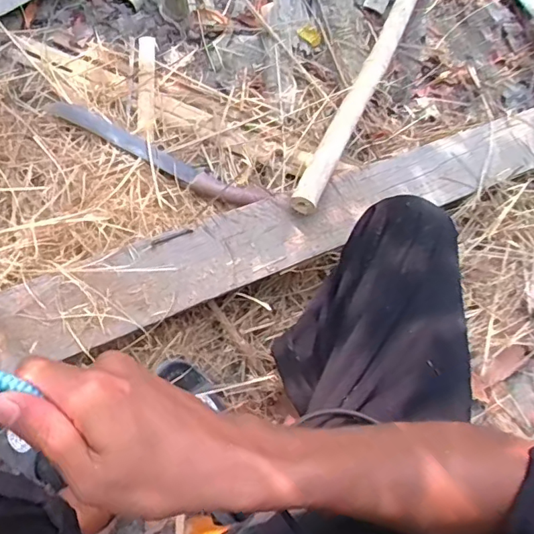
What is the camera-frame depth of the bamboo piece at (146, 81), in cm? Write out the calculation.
Edges: (147, 36), (145, 138)
Real span across the view ≈ 18.4 cm
Span in the image = sqrt((147 - 145)^2 + (138 - 36)^2) = 102 px
Focal length ≈ 490 px
Distance = focal length * real span / span in the image = 490 * 18.4 / 102 = 88.4 cm
